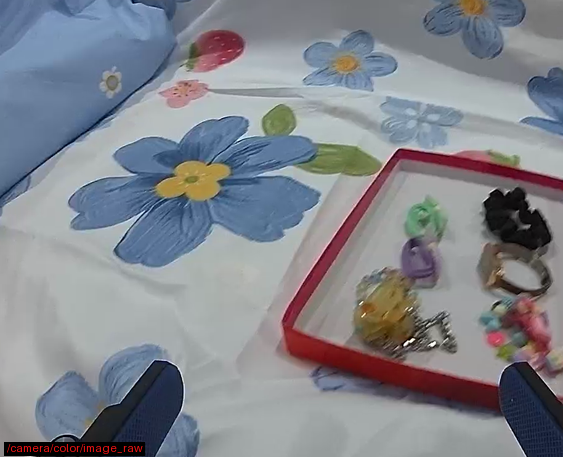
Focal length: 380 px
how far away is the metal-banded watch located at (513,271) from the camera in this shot 27.0 cm
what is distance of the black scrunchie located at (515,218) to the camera 31.1 cm
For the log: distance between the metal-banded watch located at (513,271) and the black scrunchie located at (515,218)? 6.9 cm
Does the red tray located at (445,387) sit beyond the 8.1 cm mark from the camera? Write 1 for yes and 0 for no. 1
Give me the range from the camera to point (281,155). 43.9 cm
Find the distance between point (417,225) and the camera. 33.0 cm
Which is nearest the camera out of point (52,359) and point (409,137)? point (52,359)
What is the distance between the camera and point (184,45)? 65.2 cm
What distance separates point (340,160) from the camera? 43.2 cm
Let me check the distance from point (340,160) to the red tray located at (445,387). 30.0 cm
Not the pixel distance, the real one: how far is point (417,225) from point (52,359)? 32.3 cm
